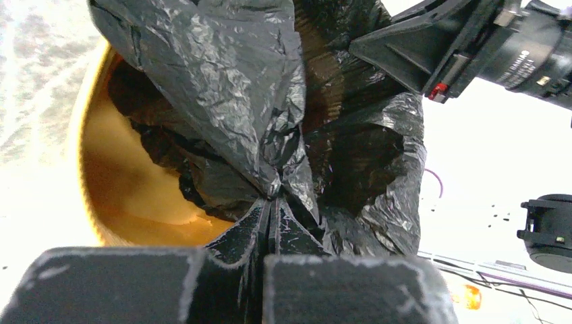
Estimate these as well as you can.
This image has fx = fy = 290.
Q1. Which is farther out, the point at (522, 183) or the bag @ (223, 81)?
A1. point at (522, 183)

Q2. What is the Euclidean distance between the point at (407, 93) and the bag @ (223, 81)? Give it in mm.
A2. 189

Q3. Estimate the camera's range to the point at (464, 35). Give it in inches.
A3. 7.8

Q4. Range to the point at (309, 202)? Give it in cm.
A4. 14.5

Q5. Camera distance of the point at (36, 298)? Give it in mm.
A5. 31

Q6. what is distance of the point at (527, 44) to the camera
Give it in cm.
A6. 19.6

